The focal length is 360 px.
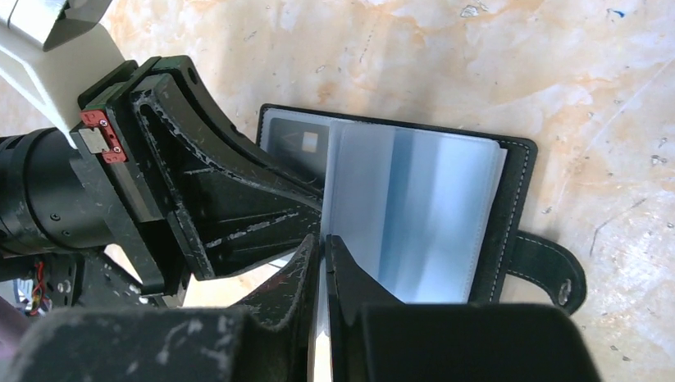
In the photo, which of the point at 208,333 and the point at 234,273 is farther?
the point at 234,273

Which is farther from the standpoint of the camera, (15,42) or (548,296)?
(548,296)

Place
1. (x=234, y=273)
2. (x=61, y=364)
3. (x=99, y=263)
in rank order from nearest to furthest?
(x=61, y=364), (x=234, y=273), (x=99, y=263)

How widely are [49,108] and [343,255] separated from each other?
0.353 ft

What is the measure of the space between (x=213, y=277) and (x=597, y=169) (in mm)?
181

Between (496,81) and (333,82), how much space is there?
8.9 centimetres

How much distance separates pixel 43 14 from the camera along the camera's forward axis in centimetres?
10.7

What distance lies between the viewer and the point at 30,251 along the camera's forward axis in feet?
0.521

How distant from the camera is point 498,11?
0.164 metres

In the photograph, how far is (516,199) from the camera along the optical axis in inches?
6.29

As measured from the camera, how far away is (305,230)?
0.608 feet

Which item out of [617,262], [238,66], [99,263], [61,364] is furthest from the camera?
[99,263]

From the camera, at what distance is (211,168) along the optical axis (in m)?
0.151

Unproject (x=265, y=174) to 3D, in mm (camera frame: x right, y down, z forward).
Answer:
(-34, -8, 165)

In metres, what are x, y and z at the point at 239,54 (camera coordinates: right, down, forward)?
(-0.068, -0.094, 0.242)

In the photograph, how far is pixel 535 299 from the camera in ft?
0.540

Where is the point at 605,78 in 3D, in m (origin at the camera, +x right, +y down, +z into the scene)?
(0.111, -0.047, 0.147)

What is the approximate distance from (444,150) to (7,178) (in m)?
0.189

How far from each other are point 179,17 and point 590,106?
0.906 ft

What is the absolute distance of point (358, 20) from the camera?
0.651 ft

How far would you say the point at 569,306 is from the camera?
0.495ft

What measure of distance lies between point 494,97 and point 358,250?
9.7 centimetres
